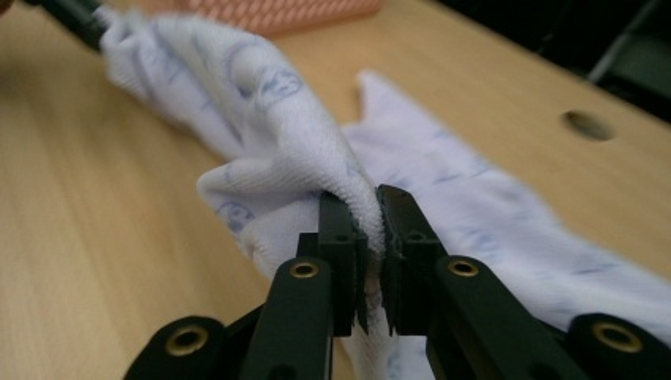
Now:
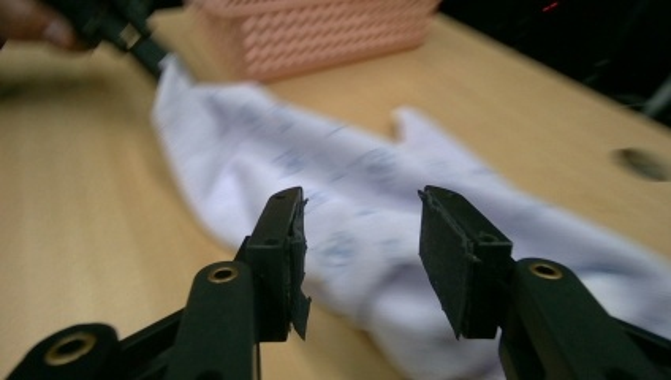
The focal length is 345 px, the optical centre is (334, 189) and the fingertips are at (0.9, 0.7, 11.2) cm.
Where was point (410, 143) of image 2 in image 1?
[372, 108]
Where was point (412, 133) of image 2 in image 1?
[374, 97]
